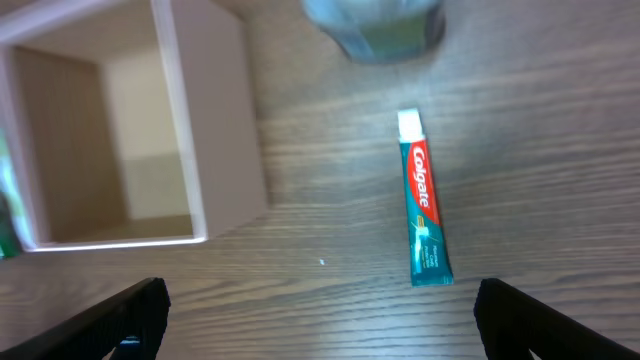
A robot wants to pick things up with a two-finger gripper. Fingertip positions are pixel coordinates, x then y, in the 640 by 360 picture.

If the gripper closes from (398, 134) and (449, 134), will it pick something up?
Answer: No

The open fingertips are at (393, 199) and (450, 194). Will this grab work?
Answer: Yes

